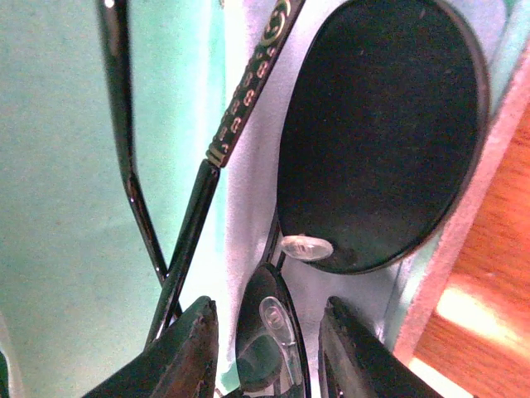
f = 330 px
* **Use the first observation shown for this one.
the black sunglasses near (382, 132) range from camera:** 0.07 m.
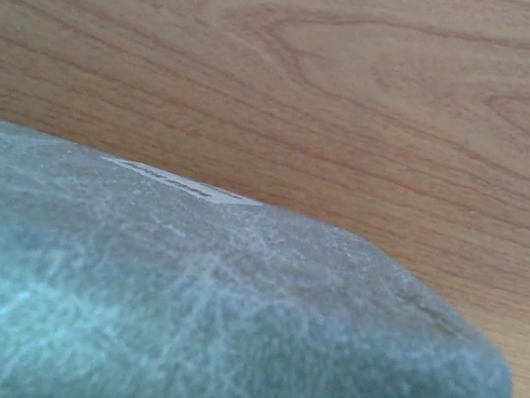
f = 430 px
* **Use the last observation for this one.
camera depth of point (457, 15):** 0.12 m.
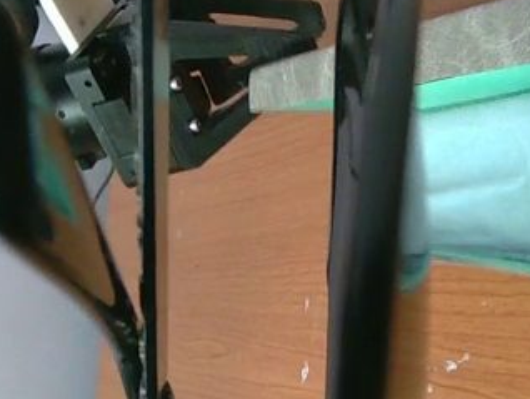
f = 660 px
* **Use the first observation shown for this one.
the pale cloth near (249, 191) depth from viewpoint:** 0.10 m.
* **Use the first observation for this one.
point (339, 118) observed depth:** 0.08 m.
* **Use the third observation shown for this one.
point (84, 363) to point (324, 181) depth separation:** 0.41 m.
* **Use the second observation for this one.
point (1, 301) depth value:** 0.04 m.
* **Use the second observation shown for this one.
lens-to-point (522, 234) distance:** 0.12 m.
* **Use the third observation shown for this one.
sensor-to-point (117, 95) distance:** 0.29 m.
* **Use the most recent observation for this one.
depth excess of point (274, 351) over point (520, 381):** 0.16 m.
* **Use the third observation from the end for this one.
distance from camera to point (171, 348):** 0.06 m.
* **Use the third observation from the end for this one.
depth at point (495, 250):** 0.07 m.
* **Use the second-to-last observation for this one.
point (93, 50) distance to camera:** 0.11 m.
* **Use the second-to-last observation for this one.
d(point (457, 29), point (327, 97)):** 0.04 m.
